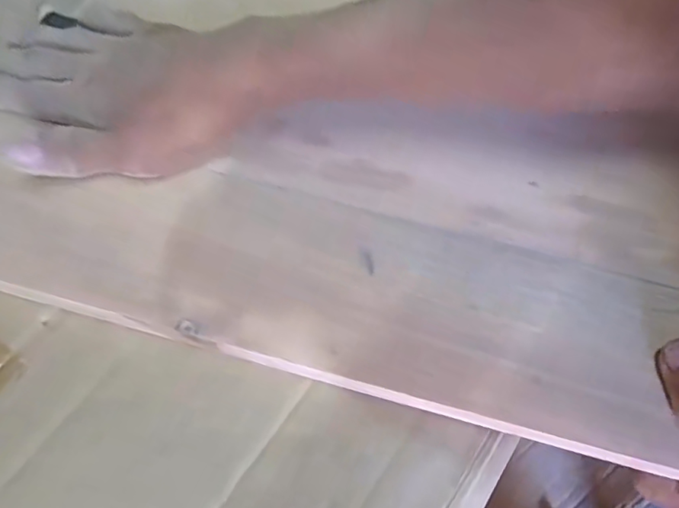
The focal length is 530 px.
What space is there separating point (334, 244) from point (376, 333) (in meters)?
0.05

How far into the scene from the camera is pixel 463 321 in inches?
9.10

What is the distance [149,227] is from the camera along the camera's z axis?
283 millimetres

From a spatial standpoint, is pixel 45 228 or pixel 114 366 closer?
pixel 114 366

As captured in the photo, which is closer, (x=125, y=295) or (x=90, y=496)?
(x=90, y=496)

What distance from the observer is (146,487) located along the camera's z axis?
0.23m

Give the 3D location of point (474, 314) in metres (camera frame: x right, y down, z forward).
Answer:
(0.062, 0.028, 0.232)

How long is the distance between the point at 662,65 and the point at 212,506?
10.00 inches

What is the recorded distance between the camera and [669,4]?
190 millimetres

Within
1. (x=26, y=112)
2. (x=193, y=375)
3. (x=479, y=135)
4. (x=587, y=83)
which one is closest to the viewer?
(x=587, y=83)

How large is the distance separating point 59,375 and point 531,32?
0.26 meters

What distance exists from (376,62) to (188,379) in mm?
164

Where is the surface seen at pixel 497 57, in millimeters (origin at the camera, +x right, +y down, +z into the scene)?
(67, -80, 223)

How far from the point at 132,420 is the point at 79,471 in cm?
2.8

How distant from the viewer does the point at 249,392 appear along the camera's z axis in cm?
24.6

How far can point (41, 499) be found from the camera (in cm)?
23.5

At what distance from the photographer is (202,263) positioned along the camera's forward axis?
265mm

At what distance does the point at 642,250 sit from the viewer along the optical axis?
0.776ft

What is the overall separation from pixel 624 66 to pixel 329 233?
0.15 m

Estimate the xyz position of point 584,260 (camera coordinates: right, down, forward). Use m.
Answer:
(0.117, 0.003, 0.237)

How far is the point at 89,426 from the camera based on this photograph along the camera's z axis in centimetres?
24.9

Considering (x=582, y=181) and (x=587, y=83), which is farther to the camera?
(x=582, y=181)

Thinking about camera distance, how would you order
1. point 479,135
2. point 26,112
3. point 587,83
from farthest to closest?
point 26,112 → point 479,135 → point 587,83
